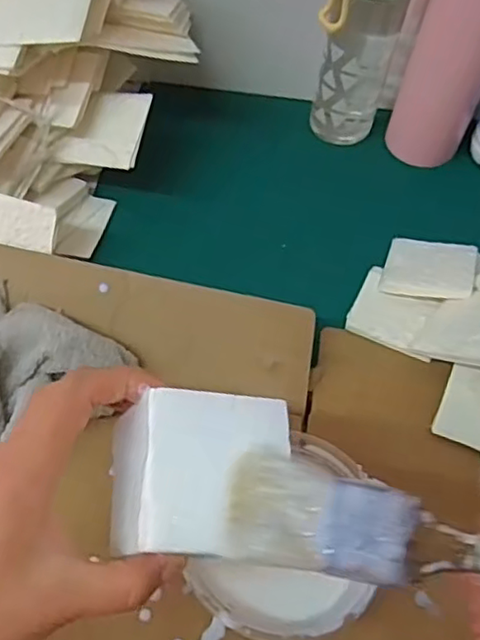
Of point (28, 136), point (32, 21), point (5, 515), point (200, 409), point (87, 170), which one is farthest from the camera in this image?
point (87, 170)

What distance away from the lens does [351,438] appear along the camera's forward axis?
0.469 metres

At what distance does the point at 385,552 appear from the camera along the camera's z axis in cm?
25.0

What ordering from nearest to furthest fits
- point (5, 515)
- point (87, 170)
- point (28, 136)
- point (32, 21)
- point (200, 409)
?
point (5, 515), point (200, 409), point (32, 21), point (28, 136), point (87, 170)

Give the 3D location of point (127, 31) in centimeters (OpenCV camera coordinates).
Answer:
(-8.7, -22.4, 48.8)

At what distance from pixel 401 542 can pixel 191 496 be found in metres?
0.083

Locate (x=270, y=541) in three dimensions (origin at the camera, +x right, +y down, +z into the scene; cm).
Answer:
(1.2, 8.8, 25.5)

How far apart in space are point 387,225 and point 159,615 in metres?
0.437

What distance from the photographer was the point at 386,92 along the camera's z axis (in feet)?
1.964

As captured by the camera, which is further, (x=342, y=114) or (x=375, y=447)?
(x=342, y=114)

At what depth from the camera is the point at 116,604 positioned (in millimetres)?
249

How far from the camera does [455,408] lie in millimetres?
461

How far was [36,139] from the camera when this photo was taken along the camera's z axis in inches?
19.72

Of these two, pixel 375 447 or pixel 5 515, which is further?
pixel 375 447

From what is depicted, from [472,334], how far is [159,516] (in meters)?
0.284

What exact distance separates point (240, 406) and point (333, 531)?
64 millimetres

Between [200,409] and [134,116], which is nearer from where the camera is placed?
[200,409]

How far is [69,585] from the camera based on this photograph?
0.246 m

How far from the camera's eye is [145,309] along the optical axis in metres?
0.478

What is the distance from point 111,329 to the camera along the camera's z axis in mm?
475

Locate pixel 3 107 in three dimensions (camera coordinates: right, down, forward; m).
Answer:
(-0.182, -0.163, 0.479)

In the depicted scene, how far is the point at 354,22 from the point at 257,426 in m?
0.370

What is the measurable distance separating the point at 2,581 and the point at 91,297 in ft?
0.863
